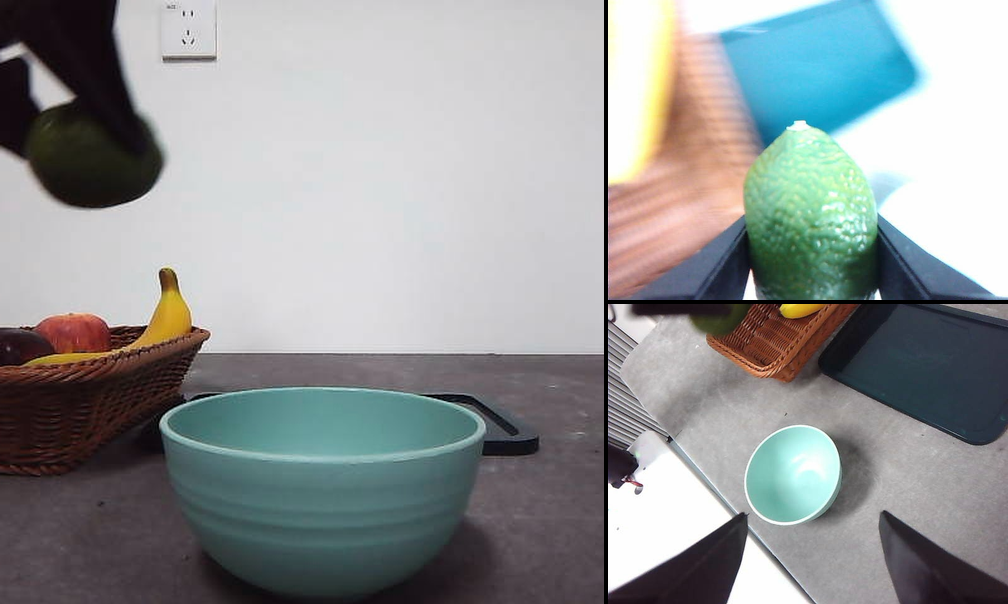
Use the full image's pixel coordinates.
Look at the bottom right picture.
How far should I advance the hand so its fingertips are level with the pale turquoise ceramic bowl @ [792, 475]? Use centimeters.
The pale turquoise ceramic bowl @ [792, 475] is 23.6 centimeters ahead.
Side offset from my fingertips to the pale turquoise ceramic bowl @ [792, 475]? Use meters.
0.028 meters to the left, approximately.
